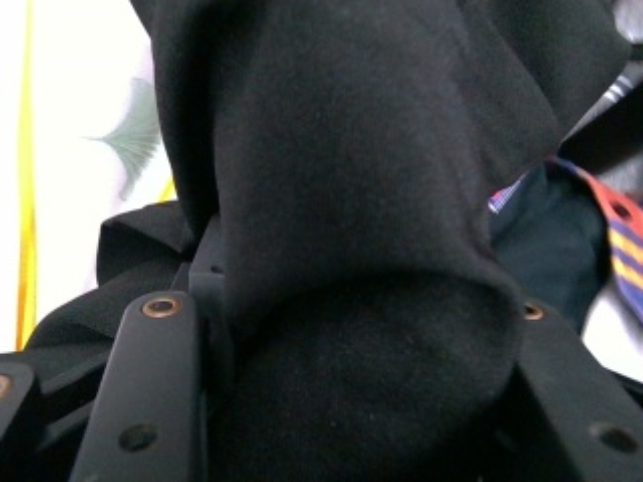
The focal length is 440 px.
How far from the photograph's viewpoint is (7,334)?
0.529 feet

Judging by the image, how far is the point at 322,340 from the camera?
0.066 metres

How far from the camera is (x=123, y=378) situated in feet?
0.189

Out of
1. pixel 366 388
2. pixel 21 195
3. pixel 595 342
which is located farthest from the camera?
pixel 595 342

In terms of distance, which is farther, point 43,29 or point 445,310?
point 43,29

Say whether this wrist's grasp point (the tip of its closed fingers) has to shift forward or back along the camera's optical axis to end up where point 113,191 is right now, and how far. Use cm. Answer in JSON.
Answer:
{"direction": "forward", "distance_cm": 7.1}

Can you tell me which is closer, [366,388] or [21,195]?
[366,388]

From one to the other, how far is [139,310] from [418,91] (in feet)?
0.193

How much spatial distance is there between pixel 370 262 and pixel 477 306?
0.017 meters

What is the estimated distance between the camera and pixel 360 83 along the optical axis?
63mm

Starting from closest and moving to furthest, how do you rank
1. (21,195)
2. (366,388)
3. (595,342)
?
(366,388), (21,195), (595,342)

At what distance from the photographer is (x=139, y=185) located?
189 mm

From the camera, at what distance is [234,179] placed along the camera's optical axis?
7.4 cm

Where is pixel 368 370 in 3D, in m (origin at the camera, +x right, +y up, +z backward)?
(0.007, -0.018, -0.063)

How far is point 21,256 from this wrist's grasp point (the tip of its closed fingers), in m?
0.134

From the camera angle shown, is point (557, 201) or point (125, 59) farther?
point (557, 201)

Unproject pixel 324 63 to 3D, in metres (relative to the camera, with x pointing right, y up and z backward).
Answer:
(0.000, 0.026, -0.063)

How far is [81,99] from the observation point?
18.1cm

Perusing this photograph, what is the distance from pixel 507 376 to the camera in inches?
2.54

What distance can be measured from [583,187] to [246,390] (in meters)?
0.351

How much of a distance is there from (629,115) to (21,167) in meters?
0.489

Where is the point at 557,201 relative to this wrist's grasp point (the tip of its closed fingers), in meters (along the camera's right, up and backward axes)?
(0.172, 0.031, -0.221)

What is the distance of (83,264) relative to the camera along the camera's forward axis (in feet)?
0.575

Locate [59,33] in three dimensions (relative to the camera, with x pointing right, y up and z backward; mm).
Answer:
(-115, 92, -182)

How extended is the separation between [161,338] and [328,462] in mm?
31

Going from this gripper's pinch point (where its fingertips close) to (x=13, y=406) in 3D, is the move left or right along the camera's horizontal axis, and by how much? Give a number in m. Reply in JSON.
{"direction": "left", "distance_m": 0.040}
